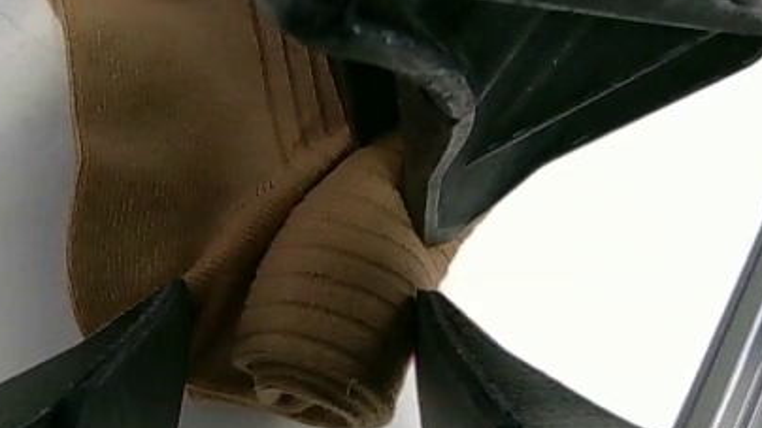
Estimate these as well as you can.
Question: Before grasping the long tan-brown sock at (163, 98), should you move the gripper right?
Answer: No

Question: Need depth of the tight roll at (323, 325) from the camera. (in inches) Number only.
Answer: 5

